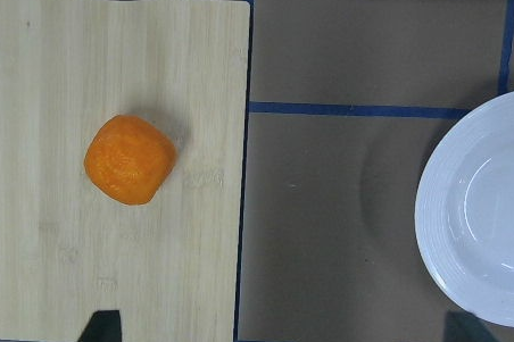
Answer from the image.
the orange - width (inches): 3
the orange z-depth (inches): 17
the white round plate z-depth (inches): 20
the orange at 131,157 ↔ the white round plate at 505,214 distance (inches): 14
